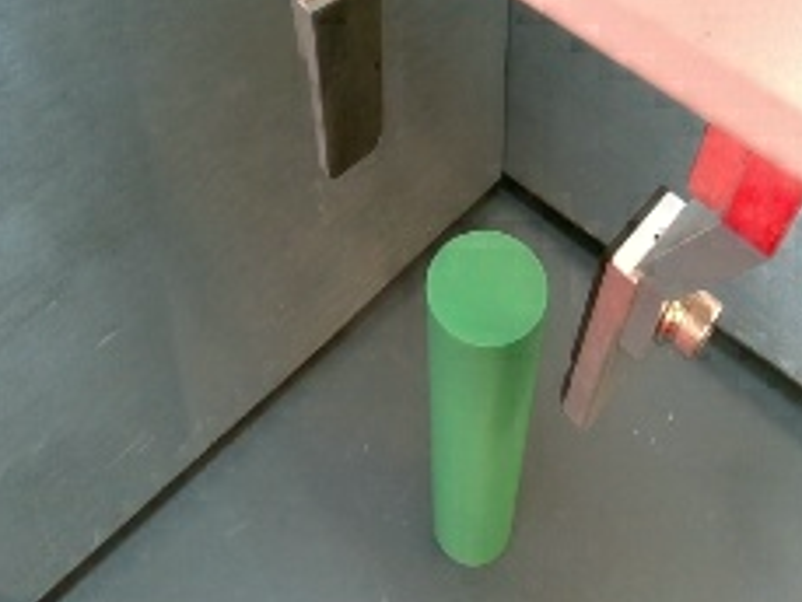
1. Test: the slim green cylinder peg at pixel (488,292) width greater than 6.9 cm?
(A) Yes (B) No
B
2. Checking: how far is the slim green cylinder peg at pixel (488,292) from my camera right now?
(A) 145.4 cm (B) 31.3 cm (C) 14.5 cm (D) 67.4 cm
C
